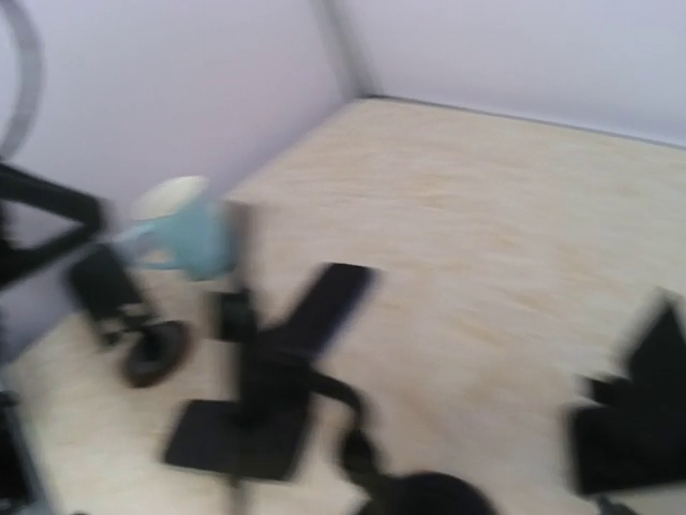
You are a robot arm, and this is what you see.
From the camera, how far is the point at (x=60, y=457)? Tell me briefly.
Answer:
That's 51.5 cm.
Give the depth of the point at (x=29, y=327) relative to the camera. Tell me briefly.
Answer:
It's roughly 73.8 cm from the lens.
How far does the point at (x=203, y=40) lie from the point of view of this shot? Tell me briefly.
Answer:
Its depth is about 77.5 cm.
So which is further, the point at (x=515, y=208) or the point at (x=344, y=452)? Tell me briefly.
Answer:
It would be the point at (x=515, y=208).
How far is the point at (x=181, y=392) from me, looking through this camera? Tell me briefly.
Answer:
Maybe 53.2 cm.
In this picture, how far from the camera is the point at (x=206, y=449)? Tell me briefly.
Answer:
The point at (x=206, y=449) sits about 45.4 cm away.
